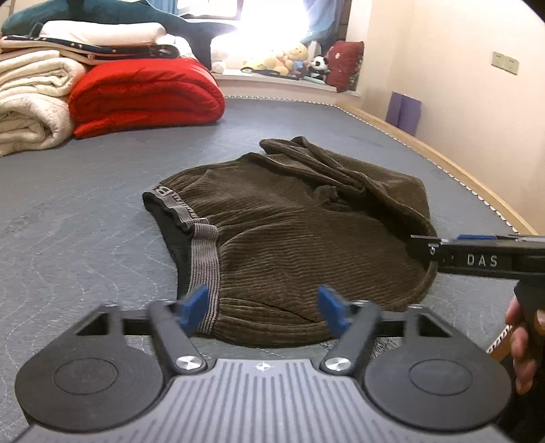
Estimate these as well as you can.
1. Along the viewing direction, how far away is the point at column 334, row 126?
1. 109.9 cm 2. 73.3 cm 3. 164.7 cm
1.
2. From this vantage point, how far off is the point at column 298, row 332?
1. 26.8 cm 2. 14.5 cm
1.
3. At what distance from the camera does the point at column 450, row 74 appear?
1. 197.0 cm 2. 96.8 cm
2.
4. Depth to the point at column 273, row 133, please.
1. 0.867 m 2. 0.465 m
1.
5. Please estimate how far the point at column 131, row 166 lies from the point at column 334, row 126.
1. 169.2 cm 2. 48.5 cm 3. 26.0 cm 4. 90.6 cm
4.
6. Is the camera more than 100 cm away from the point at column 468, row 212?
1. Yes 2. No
2.
